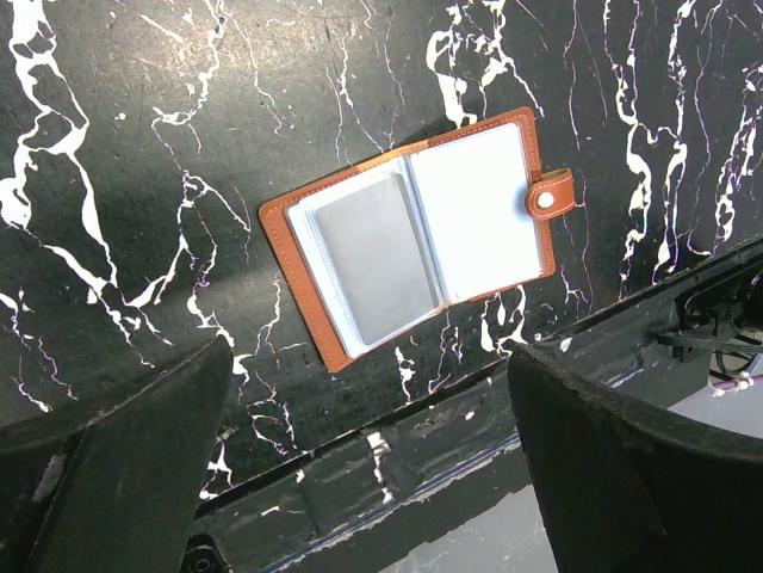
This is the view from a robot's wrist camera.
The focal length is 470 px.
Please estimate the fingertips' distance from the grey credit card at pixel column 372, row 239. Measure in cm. 11.5 cm
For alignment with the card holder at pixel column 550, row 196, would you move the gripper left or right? right
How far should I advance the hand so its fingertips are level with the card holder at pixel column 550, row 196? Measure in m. 0.123 m
